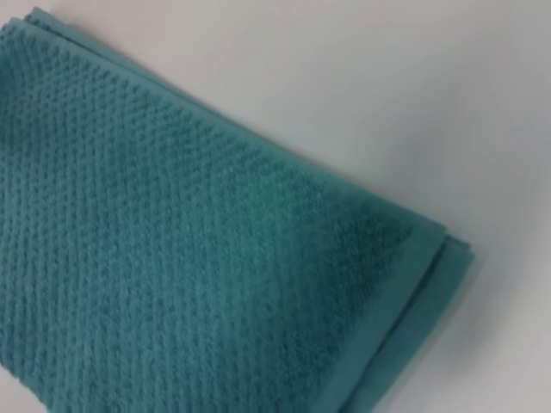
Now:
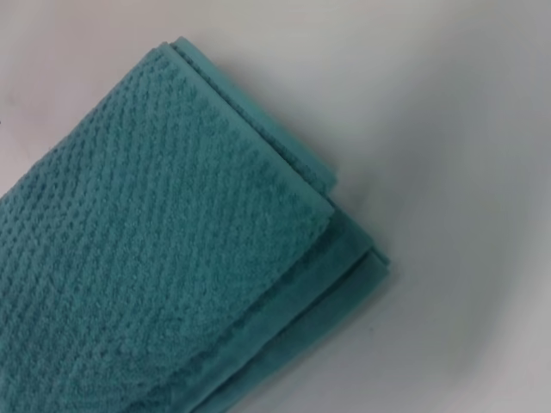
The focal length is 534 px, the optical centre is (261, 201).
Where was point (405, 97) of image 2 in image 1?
[453, 98]
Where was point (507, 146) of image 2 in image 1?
out of view
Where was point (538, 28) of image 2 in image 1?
out of view
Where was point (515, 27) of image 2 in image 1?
out of view
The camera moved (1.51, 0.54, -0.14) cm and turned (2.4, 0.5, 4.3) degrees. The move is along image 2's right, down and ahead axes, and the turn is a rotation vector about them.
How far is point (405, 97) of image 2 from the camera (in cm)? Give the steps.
Match in image 1: (453, 98)
Lens distortion: small
With the camera's turn undone = (453, 98) rotated by (-2.4, -0.5, -4.3) degrees = (439, 108)
Disparity in x = 439 - 405 = 34 px
Pixels from centre = 439 - 261 = 178 px
Depth = (focal length × move right - pixels from centre × move ahead) / disparity = (534 × 1.51 - 178 × (-0.14)) / 34 = (806.34 - (-24.92)) / 34 = 831.26 / 34 = 24.4 cm
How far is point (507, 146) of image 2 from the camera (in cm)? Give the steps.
Match in image 1: out of view, so can't triangulate
Estimated depth ≈ 24.4 cm
